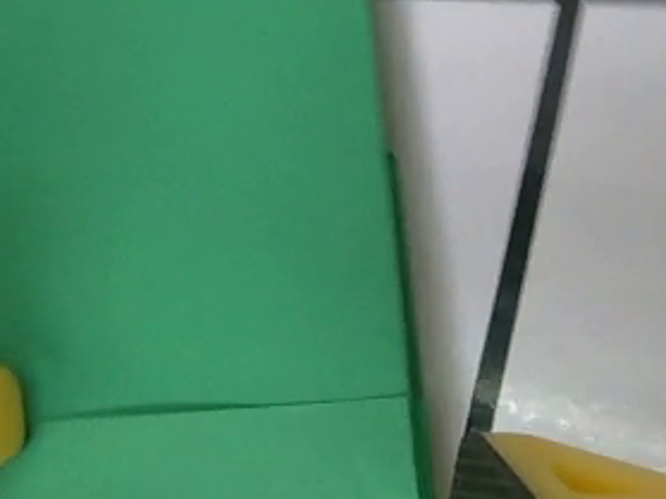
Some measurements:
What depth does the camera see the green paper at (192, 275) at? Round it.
0.17 meters

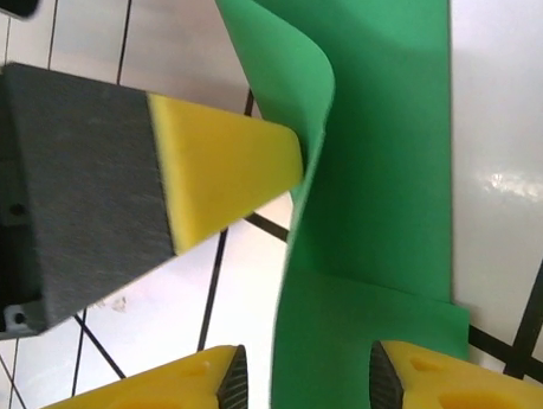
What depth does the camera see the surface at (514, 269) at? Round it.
0.09 meters

